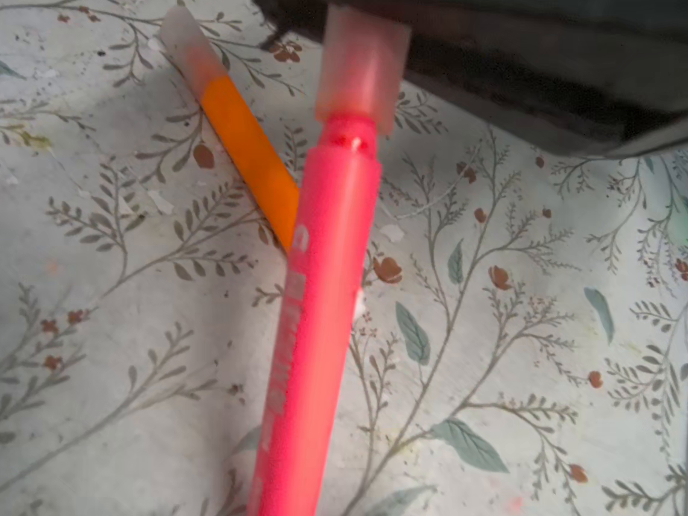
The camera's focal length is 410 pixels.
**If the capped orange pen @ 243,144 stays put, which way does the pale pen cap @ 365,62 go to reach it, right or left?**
left

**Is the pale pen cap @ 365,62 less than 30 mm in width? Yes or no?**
yes

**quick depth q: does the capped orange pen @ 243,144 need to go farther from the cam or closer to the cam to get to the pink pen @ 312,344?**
closer

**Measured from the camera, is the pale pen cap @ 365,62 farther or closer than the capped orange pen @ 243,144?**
closer

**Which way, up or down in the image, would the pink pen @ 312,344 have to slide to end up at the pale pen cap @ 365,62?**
up

